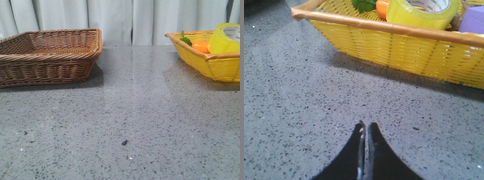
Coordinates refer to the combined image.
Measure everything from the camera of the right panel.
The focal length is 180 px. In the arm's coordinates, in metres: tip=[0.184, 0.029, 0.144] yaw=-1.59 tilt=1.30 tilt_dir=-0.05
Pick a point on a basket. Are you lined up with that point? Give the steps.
Basket: at (394, 45)
Spot straight below the gripper: (363, 167)
Gap right in the picture ≈ 0.032 m
Gap up in the picture ≈ 0.108 m
Picture right, in the arm's axes = (cos(yaw), sin(yaw)) = (cos(-1.59), sin(-1.59)) = (-0.019, -1.000)
Picture up, in the arm's axes = (-sin(yaw), cos(yaw)) = (1.000, -0.019)
Move = gap right · picture right + gap up · picture up = 0.032 · (-0.019, -1.000) + 0.108 · (1.000, -0.019) = (0.107, -0.034) m
Target = tip + move = (0.184, 0.029) + (0.107, -0.034) = (0.291, -0.005) m
Distance to move = √(0.107² + (-0.034)²) = 0.112 m
Lined up (within 0.02 m)? 0.112 ≥ 0.02, so no
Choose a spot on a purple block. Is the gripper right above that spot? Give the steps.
Purple block: at (473, 20)
Spot straight below the gripper: (363, 167)
Gap right in the picture ≈ 0.171 m
Gap up in the picture ≈ 0.211 m
Picture right, in the arm's axes = (cos(yaw), sin(yaw)) = (cos(-1.59), sin(-1.59)) = (-0.019, -1.000)
Picture up, in the arm's axes = (-sin(yaw), cos(yaw)) = (1.000, -0.019)
Move = gap right · picture right + gap up · picture up = 0.171 · (-0.019, -1.000) + 0.211 · (1.000, -0.019) = (0.208, -0.175) m
Target = tip + move = (0.184, 0.029) + (0.208, -0.175) = (0.392, -0.146) m
Distance to move = √(0.208² + (-0.175)²) = 0.272 m
Lined up (within 0.02 m)? 0.272 ≥ 0.02, so no
